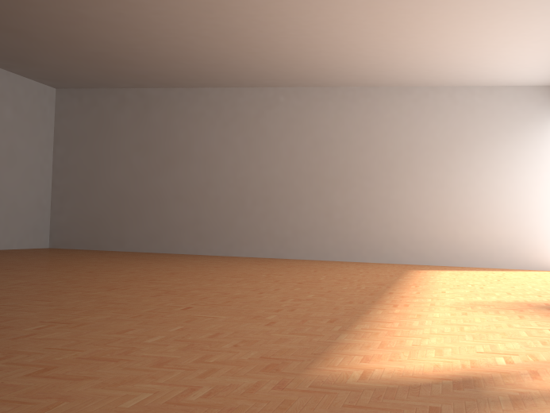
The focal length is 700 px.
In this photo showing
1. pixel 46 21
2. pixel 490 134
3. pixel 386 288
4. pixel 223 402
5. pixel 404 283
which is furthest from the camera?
pixel 490 134

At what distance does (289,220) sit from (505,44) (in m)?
6.45

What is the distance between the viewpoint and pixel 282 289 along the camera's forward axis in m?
8.25

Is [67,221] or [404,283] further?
[67,221]

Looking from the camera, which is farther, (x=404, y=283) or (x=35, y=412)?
(x=404, y=283)

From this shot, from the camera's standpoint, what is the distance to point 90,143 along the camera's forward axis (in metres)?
17.6

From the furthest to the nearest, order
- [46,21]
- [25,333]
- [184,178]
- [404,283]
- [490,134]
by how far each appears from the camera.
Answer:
[184,178], [490,134], [46,21], [404,283], [25,333]

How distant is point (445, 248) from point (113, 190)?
8085mm

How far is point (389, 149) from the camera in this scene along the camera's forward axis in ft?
52.0

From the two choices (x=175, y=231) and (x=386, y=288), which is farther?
(x=175, y=231)

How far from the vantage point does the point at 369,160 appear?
15946mm

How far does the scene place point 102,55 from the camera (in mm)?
14141

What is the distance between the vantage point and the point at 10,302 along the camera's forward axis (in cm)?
608

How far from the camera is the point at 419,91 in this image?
51.6 feet

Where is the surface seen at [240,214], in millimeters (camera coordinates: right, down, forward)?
(-800, 179, 16621)

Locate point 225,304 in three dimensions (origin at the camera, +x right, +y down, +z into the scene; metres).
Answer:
(-0.45, 0.90, 6.48)

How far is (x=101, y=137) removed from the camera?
17.6 meters

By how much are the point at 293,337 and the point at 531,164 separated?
1188cm

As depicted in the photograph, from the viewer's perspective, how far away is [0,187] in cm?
1585

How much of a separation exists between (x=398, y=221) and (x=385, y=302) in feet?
28.9

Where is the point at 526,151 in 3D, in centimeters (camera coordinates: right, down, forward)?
(547, -120, 1512)

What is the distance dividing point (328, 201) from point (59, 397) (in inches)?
529

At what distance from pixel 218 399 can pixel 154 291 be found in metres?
4.63
